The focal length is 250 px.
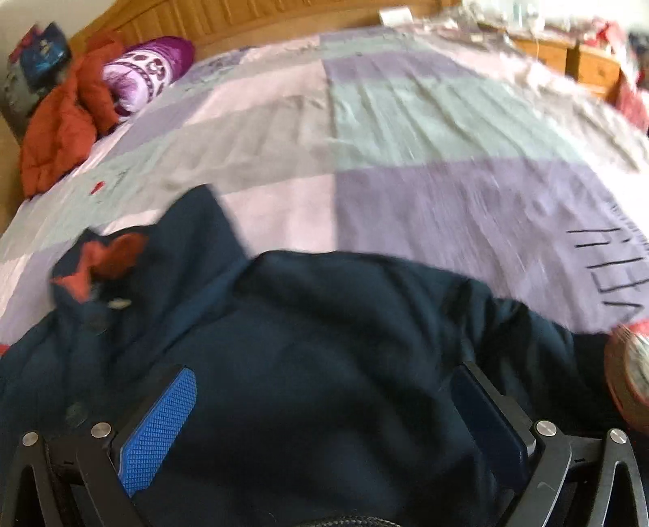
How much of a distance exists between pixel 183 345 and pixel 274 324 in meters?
0.061

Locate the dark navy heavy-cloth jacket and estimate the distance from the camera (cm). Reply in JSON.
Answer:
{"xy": [324, 365], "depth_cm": 12.6}

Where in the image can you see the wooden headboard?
[252, 16]

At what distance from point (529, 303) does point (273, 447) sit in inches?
7.83

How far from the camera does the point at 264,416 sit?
112 mm

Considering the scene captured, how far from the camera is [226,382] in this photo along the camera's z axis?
4.92 inches

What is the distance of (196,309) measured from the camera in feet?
0.502

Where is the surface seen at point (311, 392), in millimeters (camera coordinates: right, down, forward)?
(-5, 62, 118)

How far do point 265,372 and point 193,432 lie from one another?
57mm

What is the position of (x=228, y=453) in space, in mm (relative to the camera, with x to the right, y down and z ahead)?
(-48, 96, 101)

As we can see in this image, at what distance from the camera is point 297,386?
0.121 meters

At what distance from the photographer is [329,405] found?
11.3 centimetres

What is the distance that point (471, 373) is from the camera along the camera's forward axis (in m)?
0.075

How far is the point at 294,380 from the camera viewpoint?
0.123m

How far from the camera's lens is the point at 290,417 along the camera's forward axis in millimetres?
111
